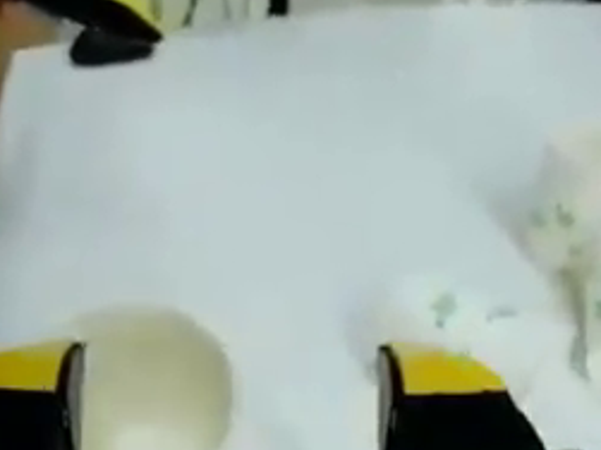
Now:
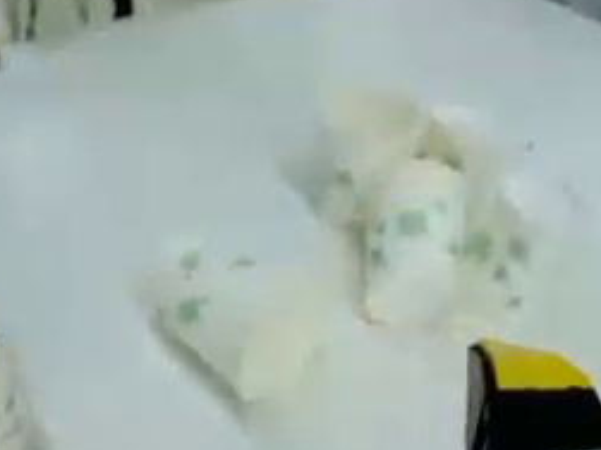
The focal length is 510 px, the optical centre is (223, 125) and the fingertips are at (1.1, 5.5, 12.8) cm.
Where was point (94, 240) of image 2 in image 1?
[291, 263]
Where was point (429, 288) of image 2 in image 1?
out of view
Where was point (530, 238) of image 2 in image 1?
out of view
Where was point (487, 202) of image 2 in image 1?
out of view
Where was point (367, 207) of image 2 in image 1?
[586, 253]
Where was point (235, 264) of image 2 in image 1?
[495, 314]
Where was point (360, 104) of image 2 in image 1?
[590, 143]
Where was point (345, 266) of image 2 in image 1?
[562, 316]
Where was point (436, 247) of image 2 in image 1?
out of view
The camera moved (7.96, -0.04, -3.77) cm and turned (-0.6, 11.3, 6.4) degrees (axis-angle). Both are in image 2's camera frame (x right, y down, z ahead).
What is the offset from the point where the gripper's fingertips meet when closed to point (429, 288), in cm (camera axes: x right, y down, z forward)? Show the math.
In image 1: out of view, so can't triangulate
Depth ≈ 25.0 cm
Right of the camera ≈ 11.1 cm
Down from the camera ≈ 8.8 cm
From the fingertips = (right, down, depth) − fingertips = (11.1, 8.8, 25.0) − (1.1, 5.5, 12.8) = (10.0, 3.3, 12.2) cm
Between the fingers? no
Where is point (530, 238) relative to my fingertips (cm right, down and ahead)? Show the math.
In image 1: out of view, so can't triangulate
Depth ≈ 23.2 cm
Right of the camera ≈ 16.3 cm
Down from the camera ≈ 6.0 cm
From the fingertips = (right, down, depth) − fingertips = (16.3, 6.0, 23.2) − (1.1, 5.5, 12.8) = (15.2, 0.5, 10.4) cm
Between the fingers? no
